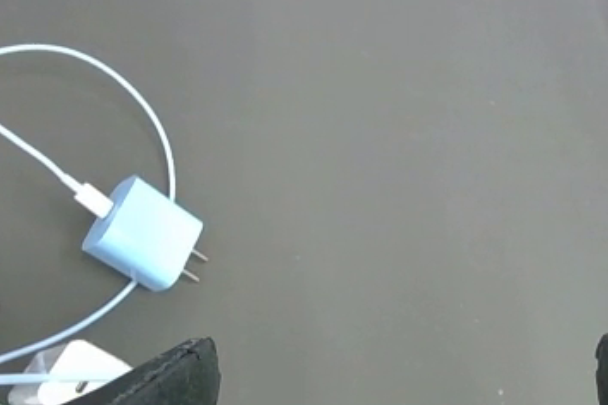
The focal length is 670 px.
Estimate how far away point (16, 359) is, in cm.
31.4
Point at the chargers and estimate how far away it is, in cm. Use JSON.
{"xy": [143, 235], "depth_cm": 32.3}
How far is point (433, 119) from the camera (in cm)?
46.0
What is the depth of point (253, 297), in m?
0.368
